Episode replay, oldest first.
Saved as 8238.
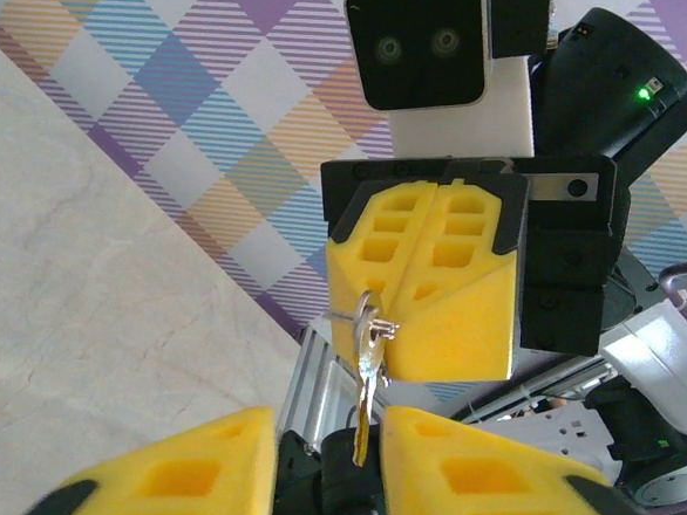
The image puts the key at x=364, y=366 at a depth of 4 in.
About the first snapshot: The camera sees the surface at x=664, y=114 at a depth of 8 in.
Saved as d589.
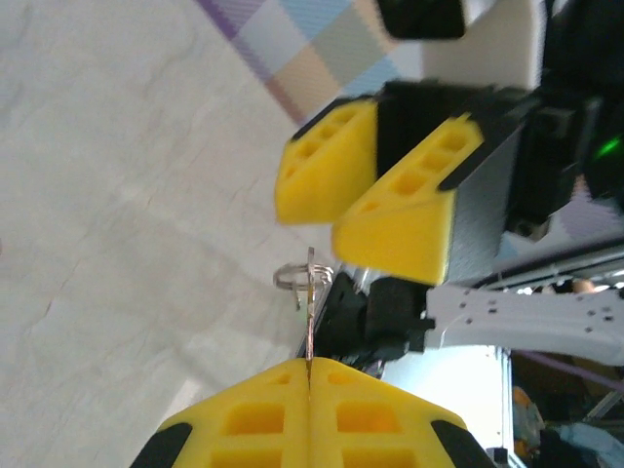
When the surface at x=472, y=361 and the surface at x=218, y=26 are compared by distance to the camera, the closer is the surface at x=218, y=26.
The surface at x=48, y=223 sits 13 in from the camera.
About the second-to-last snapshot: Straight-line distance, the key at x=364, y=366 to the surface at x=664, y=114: 7 in.
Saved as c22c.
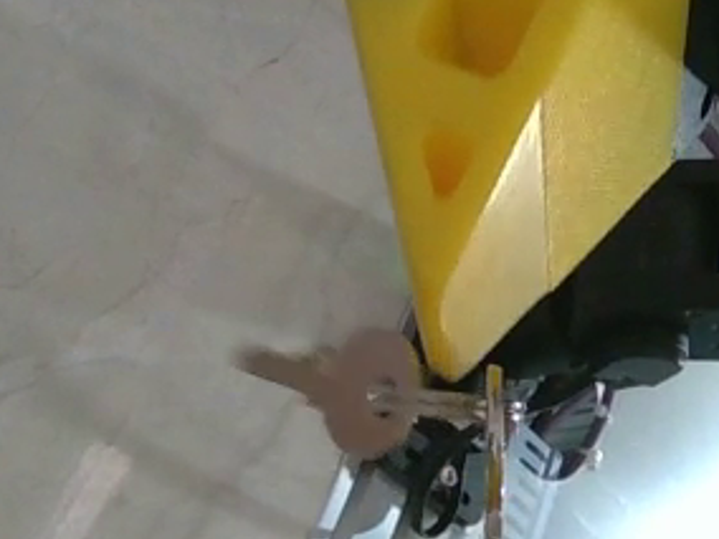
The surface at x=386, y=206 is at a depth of 19 in.
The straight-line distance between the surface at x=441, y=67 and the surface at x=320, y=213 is 14 in.
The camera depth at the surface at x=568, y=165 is 4 in.
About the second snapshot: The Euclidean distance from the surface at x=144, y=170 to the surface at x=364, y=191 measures 12 in.
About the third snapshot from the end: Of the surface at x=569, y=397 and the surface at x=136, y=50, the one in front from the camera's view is the surface at x=136, y=50.
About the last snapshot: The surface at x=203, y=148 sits 16 in from the camera.
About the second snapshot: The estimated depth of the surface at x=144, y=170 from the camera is 16 in.
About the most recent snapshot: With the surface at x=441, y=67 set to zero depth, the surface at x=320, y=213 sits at 14 in.
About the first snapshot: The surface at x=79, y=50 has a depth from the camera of 24 in.
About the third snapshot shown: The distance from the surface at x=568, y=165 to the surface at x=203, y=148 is 13 in.
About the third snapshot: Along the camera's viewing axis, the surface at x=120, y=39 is 16 in out.
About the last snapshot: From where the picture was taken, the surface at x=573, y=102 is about 4 in away.
